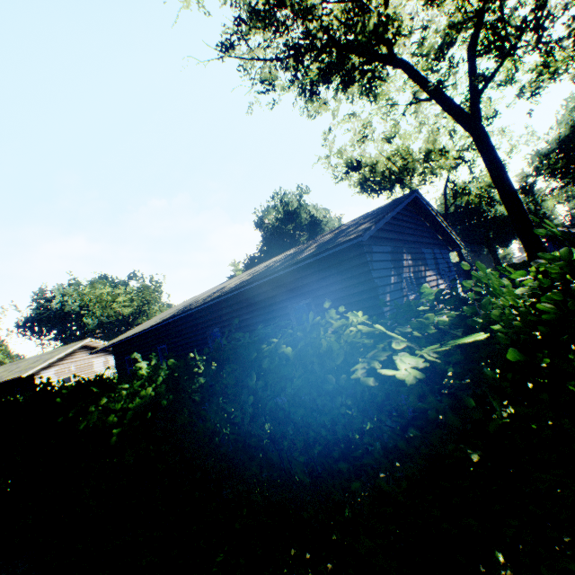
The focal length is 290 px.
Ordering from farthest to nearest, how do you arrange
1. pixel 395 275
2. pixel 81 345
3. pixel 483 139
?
pixel 81 345
pixel 483 139
pixel 395 275

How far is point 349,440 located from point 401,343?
3.20 ft

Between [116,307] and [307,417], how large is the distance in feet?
278

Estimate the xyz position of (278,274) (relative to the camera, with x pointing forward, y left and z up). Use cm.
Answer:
(806, 26, 37)

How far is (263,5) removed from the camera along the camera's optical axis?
1328 centimetres

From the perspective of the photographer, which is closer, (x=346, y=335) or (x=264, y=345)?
(x=346, y=335)

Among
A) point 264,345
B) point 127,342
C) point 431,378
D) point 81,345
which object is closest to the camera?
point 431,378

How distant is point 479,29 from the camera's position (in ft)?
42.5

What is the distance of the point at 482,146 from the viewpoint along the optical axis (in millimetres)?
11625

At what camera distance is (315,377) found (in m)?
2.26

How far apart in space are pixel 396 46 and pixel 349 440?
19.4 meters

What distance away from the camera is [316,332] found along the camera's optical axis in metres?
2.30

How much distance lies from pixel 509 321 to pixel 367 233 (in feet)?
16.5

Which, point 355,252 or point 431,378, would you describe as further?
point 355,252

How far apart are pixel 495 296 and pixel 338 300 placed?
650 centimetres

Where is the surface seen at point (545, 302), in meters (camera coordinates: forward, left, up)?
(1.49, -1.34, -0.08)

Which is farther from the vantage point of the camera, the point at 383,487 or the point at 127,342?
the point at 127,342

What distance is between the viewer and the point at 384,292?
7.81 metres

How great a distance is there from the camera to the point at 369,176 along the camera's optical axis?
106ft

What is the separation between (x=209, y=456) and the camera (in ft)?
10.3

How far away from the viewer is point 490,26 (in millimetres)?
10539

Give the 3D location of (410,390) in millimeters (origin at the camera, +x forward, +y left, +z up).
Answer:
(1787, -762, -639)

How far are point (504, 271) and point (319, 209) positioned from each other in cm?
7107
